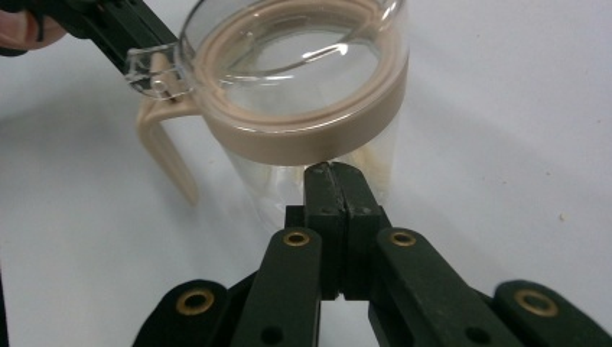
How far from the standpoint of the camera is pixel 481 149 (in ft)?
0.589

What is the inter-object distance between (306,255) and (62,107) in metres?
0.312

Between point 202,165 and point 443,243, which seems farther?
point 202,165

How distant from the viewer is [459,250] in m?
0.151

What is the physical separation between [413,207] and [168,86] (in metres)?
0.132

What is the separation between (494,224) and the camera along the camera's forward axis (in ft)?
0.507

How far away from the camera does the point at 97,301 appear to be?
0.558 feet

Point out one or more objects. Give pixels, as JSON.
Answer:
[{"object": "jar", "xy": [303, 87]}]

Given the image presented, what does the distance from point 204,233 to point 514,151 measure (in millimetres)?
183

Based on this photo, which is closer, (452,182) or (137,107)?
(452,182)

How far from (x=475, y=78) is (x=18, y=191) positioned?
0.336m

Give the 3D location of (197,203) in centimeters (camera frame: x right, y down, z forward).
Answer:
(-6.7, 1.8, 19.5)

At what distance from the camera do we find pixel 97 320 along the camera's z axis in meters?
0.164

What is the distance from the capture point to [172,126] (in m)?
0.239

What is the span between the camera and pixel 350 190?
0.288ft

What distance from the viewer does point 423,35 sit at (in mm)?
246

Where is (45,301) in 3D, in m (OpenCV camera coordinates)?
(-0.146, 0.072, 0.176)

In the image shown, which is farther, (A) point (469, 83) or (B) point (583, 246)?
(A) point (469, 83)
